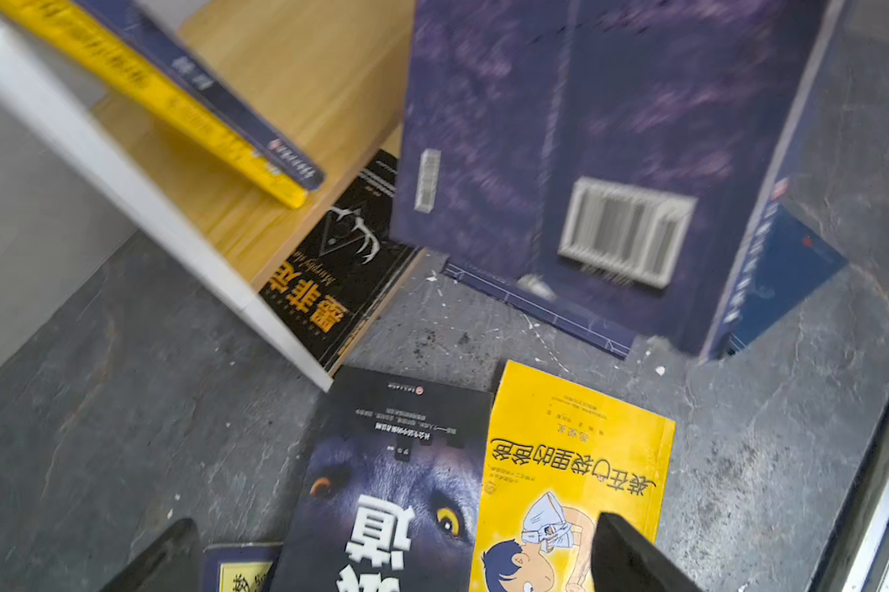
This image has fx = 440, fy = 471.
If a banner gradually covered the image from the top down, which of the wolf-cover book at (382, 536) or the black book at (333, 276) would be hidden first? the black book
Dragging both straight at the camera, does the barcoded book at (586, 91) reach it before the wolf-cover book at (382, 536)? yes
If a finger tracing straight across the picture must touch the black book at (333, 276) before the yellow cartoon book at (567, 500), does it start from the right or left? left
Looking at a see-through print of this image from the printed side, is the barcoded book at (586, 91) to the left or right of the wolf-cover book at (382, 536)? right
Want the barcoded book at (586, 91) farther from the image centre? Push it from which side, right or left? left
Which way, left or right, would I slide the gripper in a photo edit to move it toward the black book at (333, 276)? left
